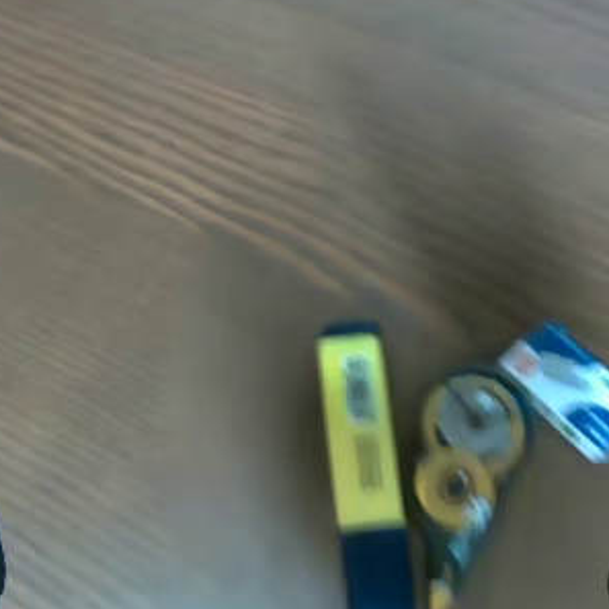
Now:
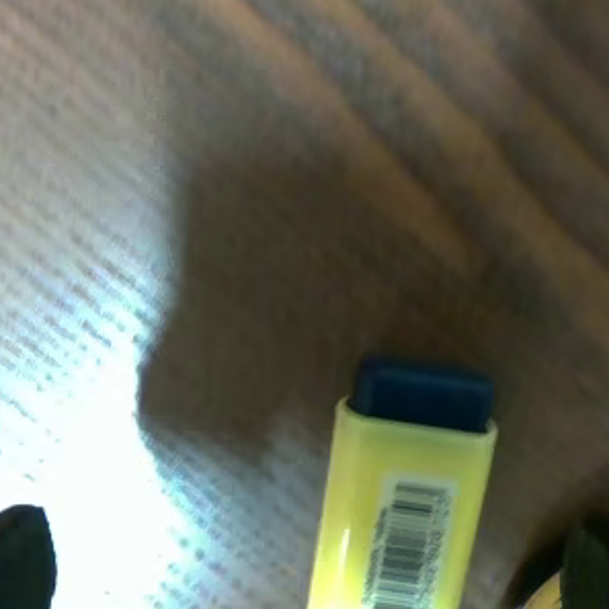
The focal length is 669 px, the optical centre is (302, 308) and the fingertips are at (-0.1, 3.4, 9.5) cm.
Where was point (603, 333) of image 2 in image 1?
[414, 308]
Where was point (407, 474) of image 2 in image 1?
[348, 354]
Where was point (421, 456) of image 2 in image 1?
[351, 347]
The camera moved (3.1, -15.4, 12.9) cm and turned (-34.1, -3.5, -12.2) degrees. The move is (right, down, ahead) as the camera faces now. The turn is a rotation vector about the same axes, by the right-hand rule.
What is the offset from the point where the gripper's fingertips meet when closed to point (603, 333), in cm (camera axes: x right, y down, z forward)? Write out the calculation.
Same point in image 1: (414, 308)
Lens distortion: small
With the camera's turn undone = (414, 308) rotated by (34.1, 3.5, 12.2) degrees = (530, -107)
Disparity in y = -107 - 333 = -440 px
Pixels from centre = -107 - 308 = -415 px
Depth = (focal length * move down - pixels from centre * move ahead) / disparity = (669 * (-15.4) - (-415) * 12.9) / (-440) = (-10302.6 - (-5353.5)) / (-440) = -4949.1 / (-440) = 11.2 cm
Right of the camera = (x - centre x) * depth / focal length = (603 - 302) * 11.2 / 669 = 5.0 cm
Down from the camera = (y - centre y) * depth / focal length = (333 - 308) * 11.2 / 669 = 0.4 cm
Offset = (right, down, depth) - fingertips = (5.0, 0.4, 11.2) - (-0.1, 3.4, 9.5) = (5.1, -3.0, 1.7) cm
Between the fingers? no
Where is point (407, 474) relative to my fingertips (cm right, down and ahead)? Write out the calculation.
Same point in image 1: (348, 354)
Lens distortion: small
With the camera's turn undone = (348, 354) rotated by (34.1, 3.5, 12.2) degrees = (436, -62)
Disparity in y = -62 - 474 = -536 px
Pixels from centre = -62 - 308 = -370 px
Depth = (focal length * move down - pixels from centre * move ahead) / disparity = (669 * (-15.4) - (-370) * 12.9) / (-536) = (-10302.6 - (-4773)) / (-536) = -5529.6 / (-536) = 10.3 cm
Right of the camera = (x - centre x) * depth / focal length = (407 - 302) * 10.3 / 669 = 1.6 cm
Down from the camera = (y - centre y) * depth / focal length = (474 - 308) * 10.3 / 669 = 2.6 cm
Offset = (right, down, depth) - fingertips = (1.6, 2.6, 10.3) - (-0.1, 3.4, 9.5) = (1.7, -0.8, 0.8) cm
Between the fingers? maybe
